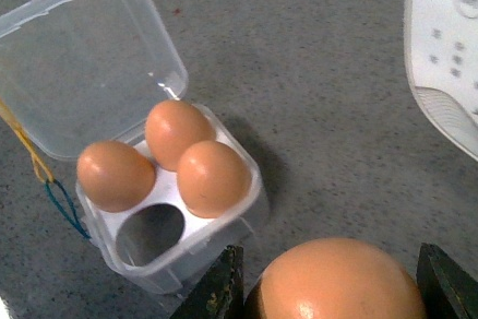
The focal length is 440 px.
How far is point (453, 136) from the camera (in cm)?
24.9
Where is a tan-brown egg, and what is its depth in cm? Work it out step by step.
Position in the image: (175, 125)
Opposite edges: (151, 150), (199, 110)
Size in pixels = sqrt((199 - 151)^2 + (150 - 110)^2) = 62 px
Real size: about 3.9 cm
Distance from the camera = focal length * real size / size in pixels = 440 * 3.9 / 62 = 27.7 cm
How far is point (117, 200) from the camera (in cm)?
25.9
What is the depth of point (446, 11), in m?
0.20
